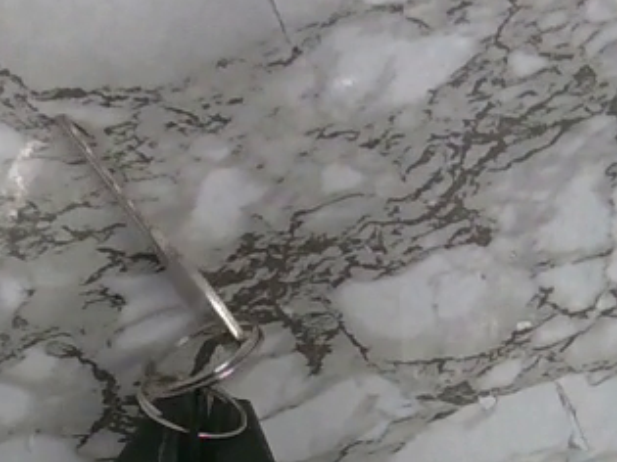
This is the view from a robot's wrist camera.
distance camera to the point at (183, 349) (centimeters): 15
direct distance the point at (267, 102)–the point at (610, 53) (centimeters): 7
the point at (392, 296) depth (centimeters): 16
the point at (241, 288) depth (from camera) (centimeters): 15
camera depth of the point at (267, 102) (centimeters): 15
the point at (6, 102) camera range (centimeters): 14
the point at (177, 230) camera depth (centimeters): 15
